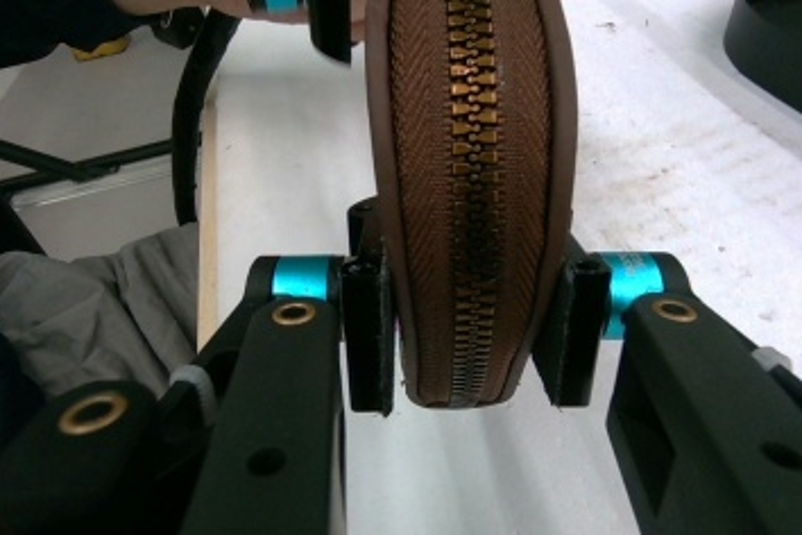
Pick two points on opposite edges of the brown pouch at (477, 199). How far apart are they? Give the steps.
Actual size ≈ 3.2 cm
Edge pixels: (379, 199), (569, 199)
Size in the image = 569 − 379 = 190 px
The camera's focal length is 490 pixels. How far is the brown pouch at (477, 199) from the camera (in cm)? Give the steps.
Distance from the camera = focal length × actual size / size in the image = 490 × 3.2 / 190 = 8.3 cm
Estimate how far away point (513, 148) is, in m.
0.08
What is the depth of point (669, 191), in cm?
21.3
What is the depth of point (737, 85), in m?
0.26
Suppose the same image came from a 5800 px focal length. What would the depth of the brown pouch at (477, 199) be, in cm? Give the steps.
Distance from the camera = focal length × actual size / size in the image = 5800 × 3.2 / 190 = 97.7 cm
